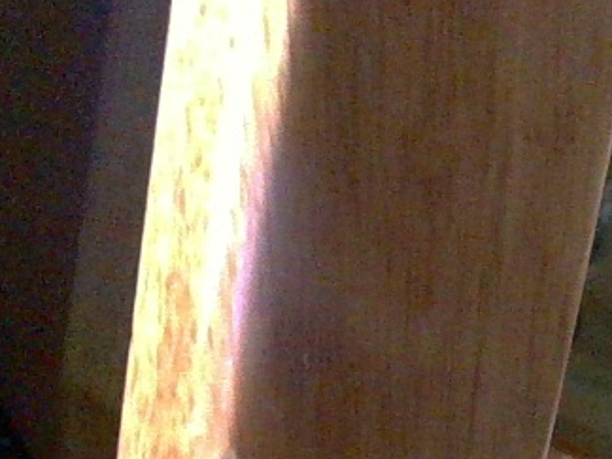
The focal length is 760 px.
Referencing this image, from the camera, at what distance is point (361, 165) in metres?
0.066

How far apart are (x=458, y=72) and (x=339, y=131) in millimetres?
13

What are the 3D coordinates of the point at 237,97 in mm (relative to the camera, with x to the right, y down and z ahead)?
(-5, -11, 65)

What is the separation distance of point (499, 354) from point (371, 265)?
0.058ft

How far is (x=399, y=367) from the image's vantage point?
69mm

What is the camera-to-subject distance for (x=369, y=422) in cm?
6.9

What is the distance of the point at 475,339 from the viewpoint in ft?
0.237

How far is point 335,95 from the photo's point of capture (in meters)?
0.065

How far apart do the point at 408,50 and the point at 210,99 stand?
0.018 m

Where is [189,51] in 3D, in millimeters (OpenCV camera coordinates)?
(-11, -16, 74)

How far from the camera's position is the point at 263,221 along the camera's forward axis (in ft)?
0.209

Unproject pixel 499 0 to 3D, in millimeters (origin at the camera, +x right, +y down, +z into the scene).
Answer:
(18, -20, 69)

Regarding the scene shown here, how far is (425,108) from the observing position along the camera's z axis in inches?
2.67

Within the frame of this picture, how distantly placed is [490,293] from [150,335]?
3.3cm

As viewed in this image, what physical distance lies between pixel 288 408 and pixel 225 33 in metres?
0.033

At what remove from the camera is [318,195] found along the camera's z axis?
0.214 feet

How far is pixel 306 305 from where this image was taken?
6.6 centimetres

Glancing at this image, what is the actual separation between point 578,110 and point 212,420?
4.6cm
